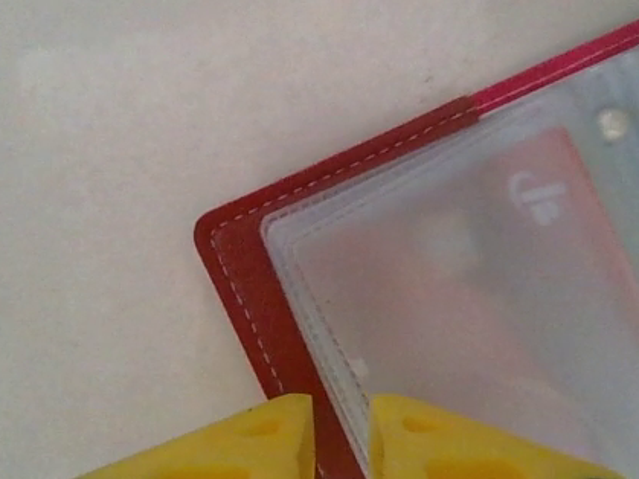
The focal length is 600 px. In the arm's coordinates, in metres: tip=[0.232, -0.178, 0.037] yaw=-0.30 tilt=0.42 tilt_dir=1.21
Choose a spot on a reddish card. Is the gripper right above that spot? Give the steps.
Reddish card: at (523, 244)
Going straight down, the gripper lands at: (337, 375)
Offset right in the picture ≈ 0.037 m
Offset up in the picture ≈ 0.026 m
Picture right, in the arm's axes = (cos(yaw), sin(yaw)) = (cos(-0.30), sin(-0.30)) = (0.955, -0.296)
Picture up, in the arm's axes = (-sin(yaw), cos(yaw)) = (0.296, 0.955)
Move = offset right * picture right + offset up * picture up = 0.037 * (0.955, -0.296) + 0.026 * (0.296, 0.955) = (0.043, 0.014) m
Target = tip + move = (0.232, -0.178) + (0.043, 0.014) = (0.275, -0.164) m
Distance to move = sqrt(0.043^2 + 0.014^2) = 0.045 m
Lined up (within 0.02 m)? 0.045 >= 0.02, so no
